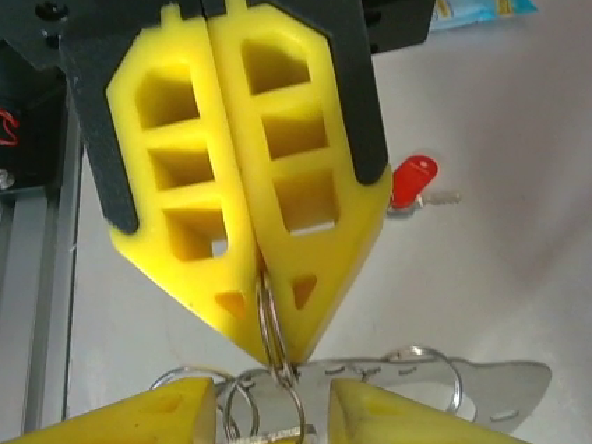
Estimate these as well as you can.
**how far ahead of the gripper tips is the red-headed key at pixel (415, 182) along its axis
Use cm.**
25.2 cm more.

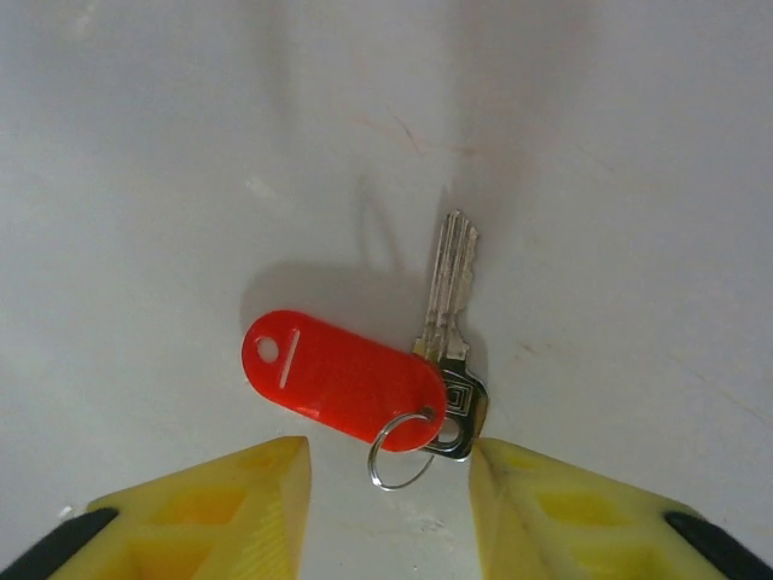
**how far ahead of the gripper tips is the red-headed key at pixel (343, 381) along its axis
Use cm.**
1.6 cm more.

